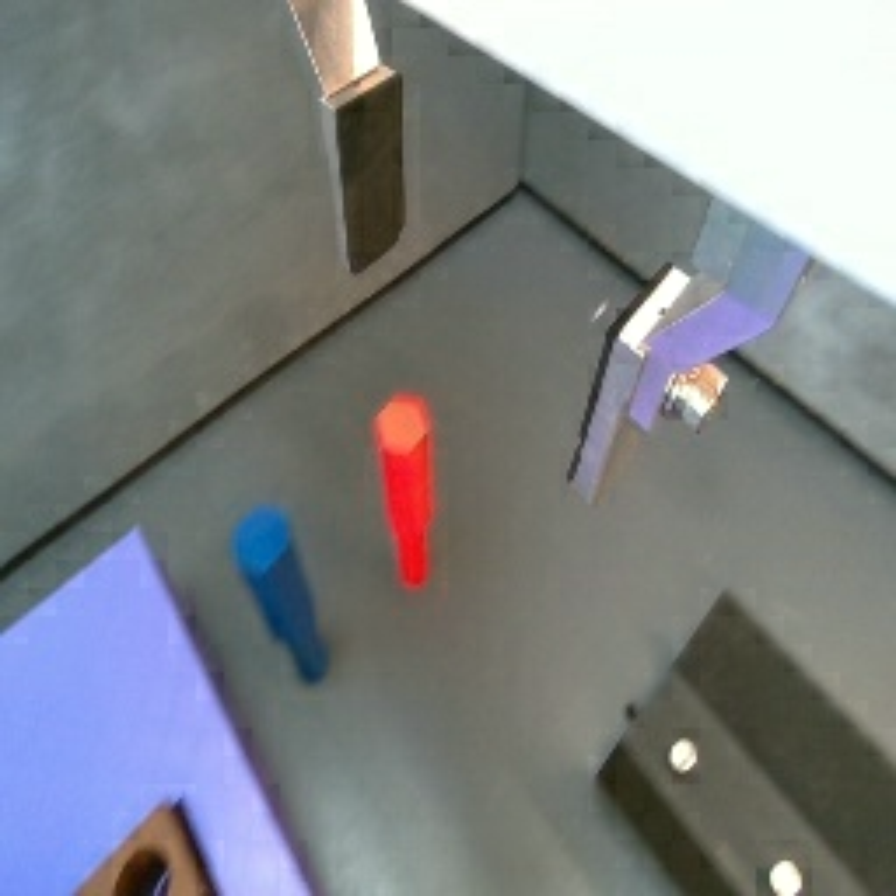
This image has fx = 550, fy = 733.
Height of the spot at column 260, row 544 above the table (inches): 4
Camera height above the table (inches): 11
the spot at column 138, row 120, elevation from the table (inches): 4
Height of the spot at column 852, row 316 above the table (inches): 2
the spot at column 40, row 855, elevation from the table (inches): 2
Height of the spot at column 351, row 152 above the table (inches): 8
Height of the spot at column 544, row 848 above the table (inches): 0
